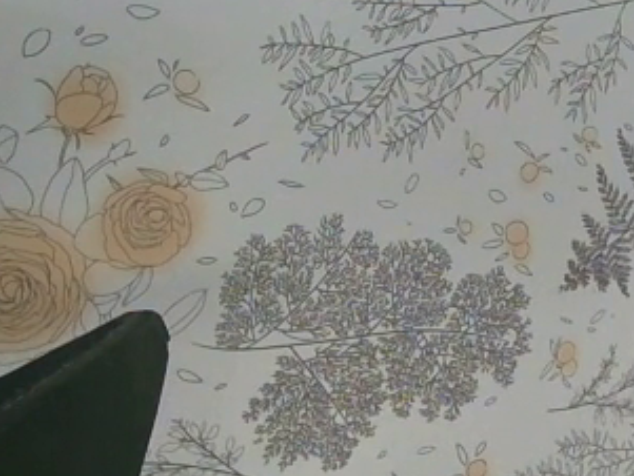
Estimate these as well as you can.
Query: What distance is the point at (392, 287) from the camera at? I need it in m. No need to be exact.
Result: The point at (392, 287) sits about 0.29 meters away.
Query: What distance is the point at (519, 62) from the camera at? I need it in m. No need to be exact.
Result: The point at (519, 62) sits about 0.30 meters away.
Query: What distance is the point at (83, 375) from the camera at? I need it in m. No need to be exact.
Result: The point at (83, 375) sits about 0.12 meters away.
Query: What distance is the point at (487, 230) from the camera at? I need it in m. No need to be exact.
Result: The point at (487, 230) sits about 0.31 meters away.
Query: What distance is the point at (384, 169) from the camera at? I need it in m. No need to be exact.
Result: The point at (384, 169) sits about 0.29 meters away.
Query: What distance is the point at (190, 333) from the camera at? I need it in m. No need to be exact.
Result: The point at (190, 333) sits about 0.27 meters away.
